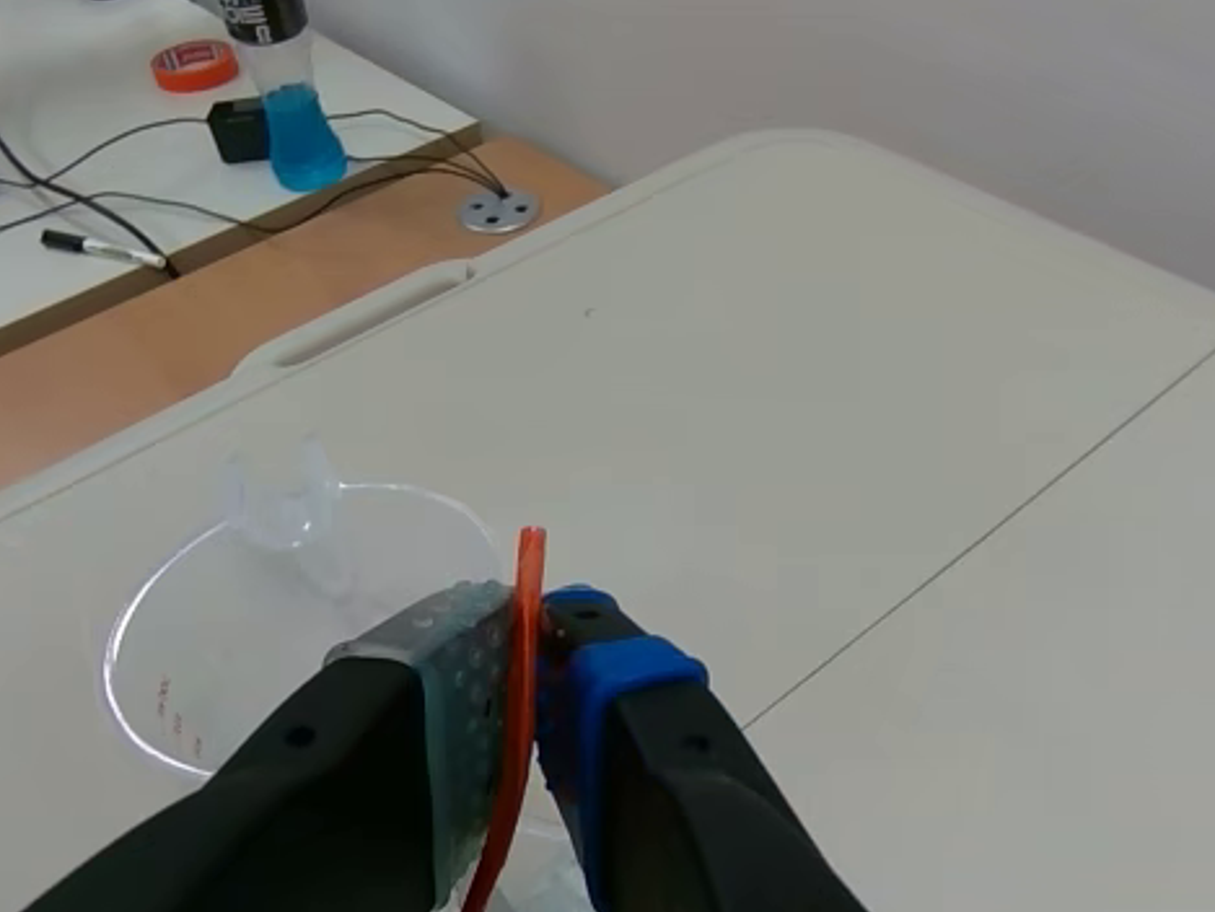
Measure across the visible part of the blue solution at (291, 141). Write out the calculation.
Actual size ~ 5.7 cm
Endpoints: (270, 152), (326, 125)
Size in pixels = sqrt((326 - 270)**2 + (152 - 125)**2) = 62 px
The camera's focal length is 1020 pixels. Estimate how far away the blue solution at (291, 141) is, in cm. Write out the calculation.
Distance from the camera = focal length * actual size / size in pixels = 1020 * 5.7 / 62 = 93.8 cm
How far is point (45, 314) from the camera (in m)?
0.839
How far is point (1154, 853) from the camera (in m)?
0.282
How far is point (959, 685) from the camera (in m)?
0.319
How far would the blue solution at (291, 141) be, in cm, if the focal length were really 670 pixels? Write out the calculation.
Distance from the camera = focal length * actual size / size in pixels = 670 * 5.7 / 62 = 61.6 cm
